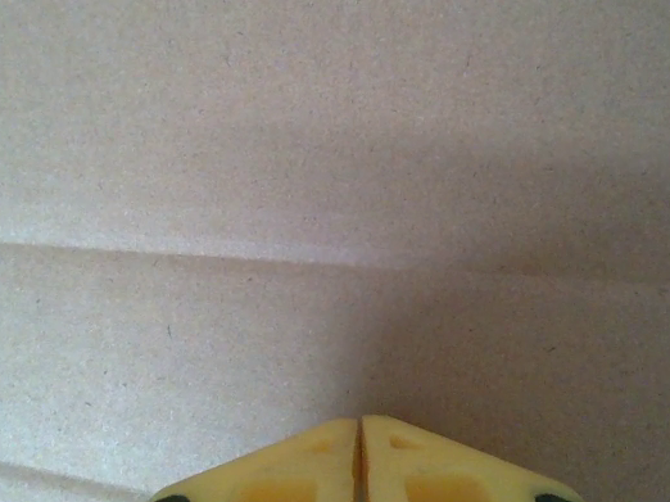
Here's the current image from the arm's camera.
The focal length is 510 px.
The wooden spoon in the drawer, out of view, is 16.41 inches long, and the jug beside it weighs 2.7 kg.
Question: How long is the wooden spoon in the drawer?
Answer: The wooden spoon is 16.41 inches long.

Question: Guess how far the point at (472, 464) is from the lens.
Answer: 7.0 cm

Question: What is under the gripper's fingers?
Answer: A creased cardboard surface

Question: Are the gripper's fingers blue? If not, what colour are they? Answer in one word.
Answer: Yellow

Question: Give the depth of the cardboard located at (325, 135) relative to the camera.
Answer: 9.9 cm

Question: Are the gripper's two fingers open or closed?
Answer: The gripper's two fingers are closed together.

